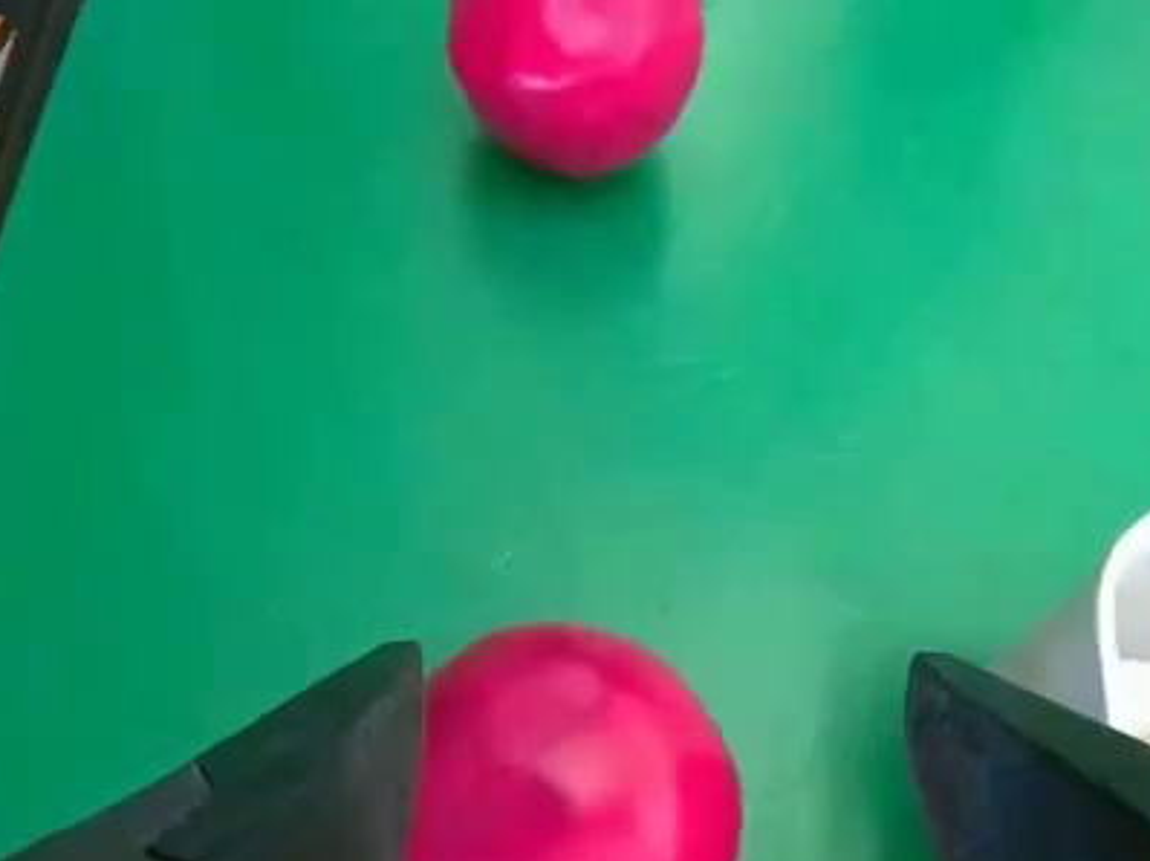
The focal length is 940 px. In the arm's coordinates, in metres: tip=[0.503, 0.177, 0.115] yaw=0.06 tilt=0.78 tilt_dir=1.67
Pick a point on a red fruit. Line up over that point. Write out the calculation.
Red fruit: at (570, 813)
Where the gripper would land: (662, 763)
Offset right in the picture ≈ -0.015 m
Offset up in the picture ≈ -0.008 m
Picture right, in the arm's axes = (cos(yaw), sin(yaw)) = (cos(0.06), sin(0.06)) = (0.998, 0.060)
Picture up, in the arm's axes = (-sin(yaw), cos(yaw)) = (-0.060, 0.998)
Move = offset right × picture right + offset up × picture up = -0.015 × (0.998, 0.060) + (-0.008) × (-0.060, 0.998) = (-0.014, -0.009) m
Target = tip + move = (0.503, 0.177) + (-0.014, -0.009) = (0.489, 0.168) m
Distance to move = √((-0.014)² + (-0.009)²) = 0.017 m
Already lined up (within 0.02 m)? 0.017 < 0.02, so yes
